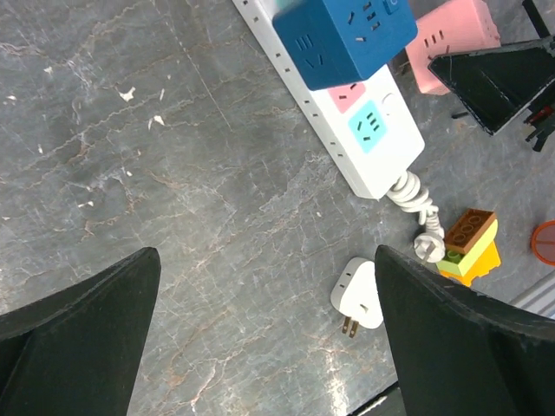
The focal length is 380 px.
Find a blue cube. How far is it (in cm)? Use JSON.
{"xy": [342, 35], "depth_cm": 21.8}
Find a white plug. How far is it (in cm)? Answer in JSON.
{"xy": [355, 299], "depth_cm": 35.4}
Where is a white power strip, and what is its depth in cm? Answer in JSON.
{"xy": [373, 164], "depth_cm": 32.2}
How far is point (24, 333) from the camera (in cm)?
7.0
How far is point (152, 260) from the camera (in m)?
0.139
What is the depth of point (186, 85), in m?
0.265
